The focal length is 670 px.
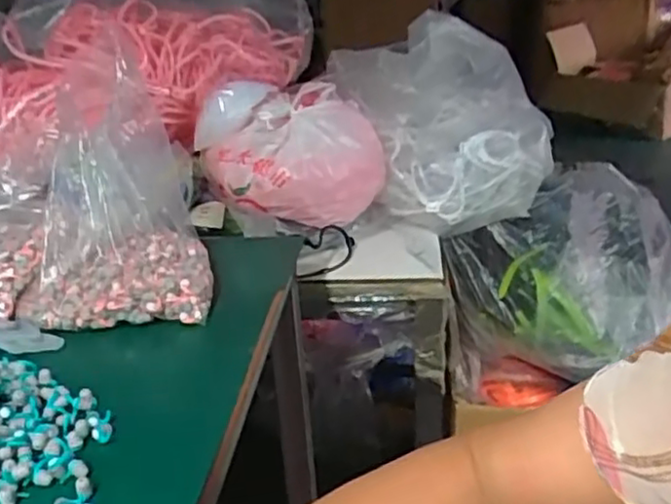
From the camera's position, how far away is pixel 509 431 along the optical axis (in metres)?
0.370

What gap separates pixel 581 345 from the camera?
3.054 feet

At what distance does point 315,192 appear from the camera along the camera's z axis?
898 mm

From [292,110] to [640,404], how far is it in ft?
2.389

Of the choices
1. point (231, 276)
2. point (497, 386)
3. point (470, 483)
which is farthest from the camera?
point (497, 386)

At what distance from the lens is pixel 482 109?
106.7cm

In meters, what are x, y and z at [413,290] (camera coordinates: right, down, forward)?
(0.102, 0.051, 0.893)

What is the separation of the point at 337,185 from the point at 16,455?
1.790ft

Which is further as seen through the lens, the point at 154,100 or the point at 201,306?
the point at 154,100

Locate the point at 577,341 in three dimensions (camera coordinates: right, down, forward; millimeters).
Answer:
(330, 122, 933)

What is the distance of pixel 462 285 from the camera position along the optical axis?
0.988 meters

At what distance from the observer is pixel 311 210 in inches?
36.20

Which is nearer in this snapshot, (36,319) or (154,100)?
(36,319)

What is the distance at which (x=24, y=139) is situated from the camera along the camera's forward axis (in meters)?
0.807

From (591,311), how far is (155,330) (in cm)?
59.4

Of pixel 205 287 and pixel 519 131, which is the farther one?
pixel 519 131

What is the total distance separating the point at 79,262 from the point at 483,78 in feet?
2.282

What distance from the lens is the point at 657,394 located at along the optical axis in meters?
0.296

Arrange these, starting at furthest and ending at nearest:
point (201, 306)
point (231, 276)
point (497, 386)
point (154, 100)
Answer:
1. point (497, 386)
2. point (154, 100)
3. point (231, 276)
4. point (201, 306)

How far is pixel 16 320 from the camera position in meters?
0.656

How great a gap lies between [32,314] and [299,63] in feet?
2.136

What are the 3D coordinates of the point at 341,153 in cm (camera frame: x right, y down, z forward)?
(0.8, -13.7, 93.5)

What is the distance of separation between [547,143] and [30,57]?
75.2cm
